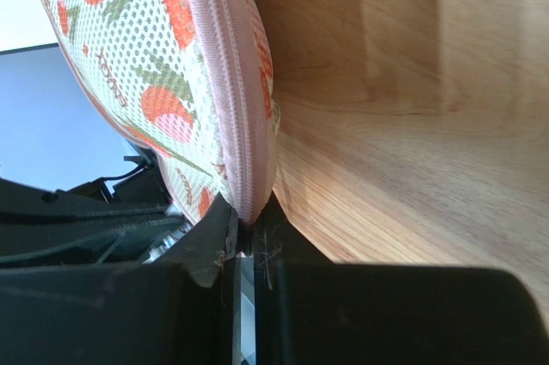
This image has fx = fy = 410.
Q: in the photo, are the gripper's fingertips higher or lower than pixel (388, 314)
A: In the photo, the gripper's fingertips appear higher than pixel (388, 314).
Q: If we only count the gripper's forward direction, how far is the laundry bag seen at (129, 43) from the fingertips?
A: About 41 mm.
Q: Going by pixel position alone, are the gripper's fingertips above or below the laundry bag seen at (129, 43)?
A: In the shot, the gripper's fingertips are below the laundry bag seen at (129, 43).
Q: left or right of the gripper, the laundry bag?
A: The laundry bag? left.
